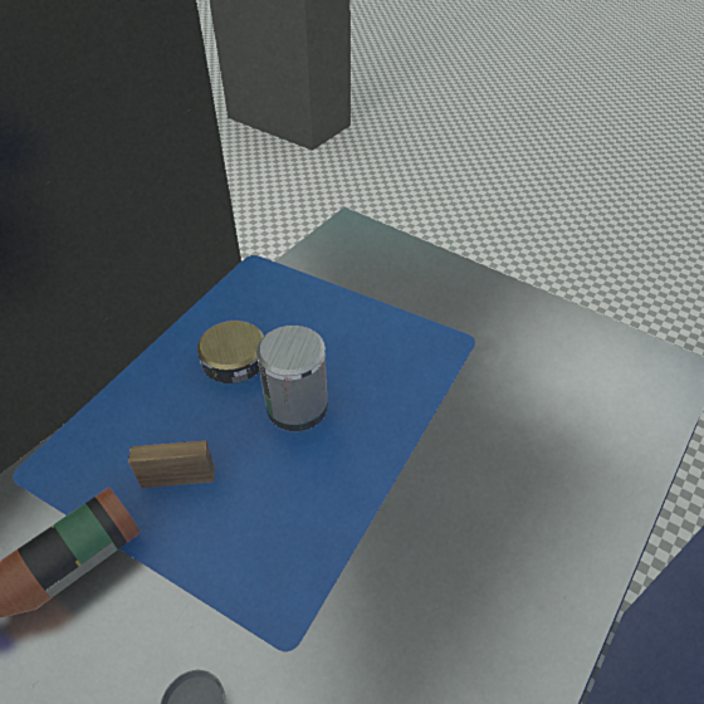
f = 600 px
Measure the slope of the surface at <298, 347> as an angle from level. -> 0°
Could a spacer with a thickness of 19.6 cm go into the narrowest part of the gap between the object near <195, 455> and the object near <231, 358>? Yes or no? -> no
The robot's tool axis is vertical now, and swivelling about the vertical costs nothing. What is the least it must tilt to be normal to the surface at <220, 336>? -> 0°
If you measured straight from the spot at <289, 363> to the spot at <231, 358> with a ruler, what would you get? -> 13.4 cm
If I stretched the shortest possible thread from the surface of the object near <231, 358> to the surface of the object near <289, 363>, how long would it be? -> 3.8 cm
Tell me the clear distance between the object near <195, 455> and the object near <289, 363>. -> 8.3 cm
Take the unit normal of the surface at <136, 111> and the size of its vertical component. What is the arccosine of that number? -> 90°
